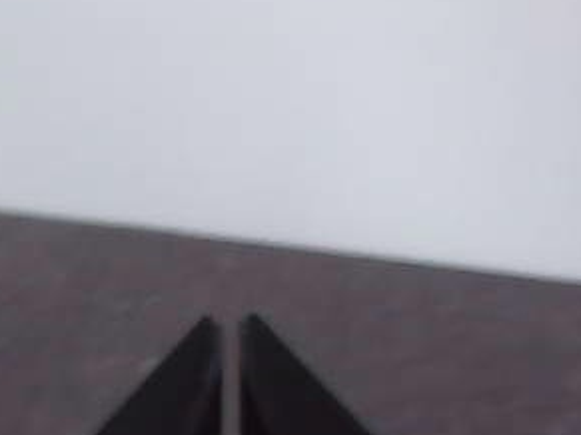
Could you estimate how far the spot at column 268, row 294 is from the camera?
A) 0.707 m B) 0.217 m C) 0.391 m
A)
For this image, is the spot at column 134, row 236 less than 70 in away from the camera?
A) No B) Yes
B)
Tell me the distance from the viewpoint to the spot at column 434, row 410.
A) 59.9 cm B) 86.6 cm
A)
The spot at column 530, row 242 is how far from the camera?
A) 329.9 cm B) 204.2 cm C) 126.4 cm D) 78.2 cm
D)
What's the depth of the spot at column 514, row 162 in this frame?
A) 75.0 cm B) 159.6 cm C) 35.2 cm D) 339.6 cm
A)
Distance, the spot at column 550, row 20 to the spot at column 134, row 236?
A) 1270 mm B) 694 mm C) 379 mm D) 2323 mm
C)
